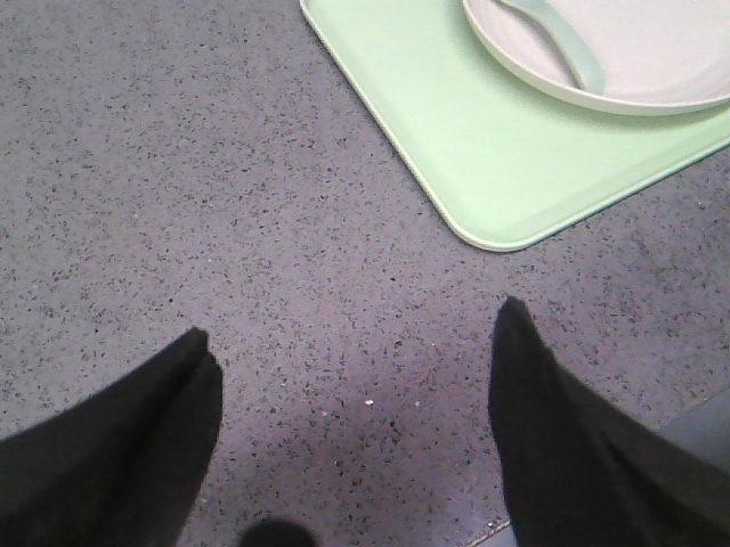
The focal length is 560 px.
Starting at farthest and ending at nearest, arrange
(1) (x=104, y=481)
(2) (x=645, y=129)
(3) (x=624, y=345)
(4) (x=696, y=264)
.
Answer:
(2) (x=645, y=129)
(4) (x=696, y=264)
(3) (x=624, y=345)
(1) (x=104, y=481)

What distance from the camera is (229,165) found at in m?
0.356

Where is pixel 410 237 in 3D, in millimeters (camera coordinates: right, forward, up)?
(26, 329, 6)

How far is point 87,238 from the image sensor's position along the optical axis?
0.333 meters

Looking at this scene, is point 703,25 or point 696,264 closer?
point 696,264

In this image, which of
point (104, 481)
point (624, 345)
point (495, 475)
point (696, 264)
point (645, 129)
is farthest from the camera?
point (645, 129)

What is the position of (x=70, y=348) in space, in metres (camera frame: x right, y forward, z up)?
(-0.158, 0.300, -0.053)

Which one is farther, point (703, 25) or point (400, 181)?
point (703, 25)

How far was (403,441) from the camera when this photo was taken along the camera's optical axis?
0.275m

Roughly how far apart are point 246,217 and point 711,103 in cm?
28.3

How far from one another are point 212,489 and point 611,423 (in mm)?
230

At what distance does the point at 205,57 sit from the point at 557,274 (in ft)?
0.926

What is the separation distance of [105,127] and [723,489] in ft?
1.279

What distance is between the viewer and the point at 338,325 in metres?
0.304

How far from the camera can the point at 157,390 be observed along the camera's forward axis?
0.282 ft

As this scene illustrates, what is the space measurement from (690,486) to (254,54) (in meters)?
0.393

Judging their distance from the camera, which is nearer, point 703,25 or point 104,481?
point 104,481

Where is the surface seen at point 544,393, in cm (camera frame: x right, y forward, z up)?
(3.1, 9.7, -2.5)

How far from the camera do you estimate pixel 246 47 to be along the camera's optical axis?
0.407 metres

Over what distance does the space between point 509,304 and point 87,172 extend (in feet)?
1.048

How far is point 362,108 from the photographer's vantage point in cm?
37.7

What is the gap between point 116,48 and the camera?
0.409 m

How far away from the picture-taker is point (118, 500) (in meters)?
0.076
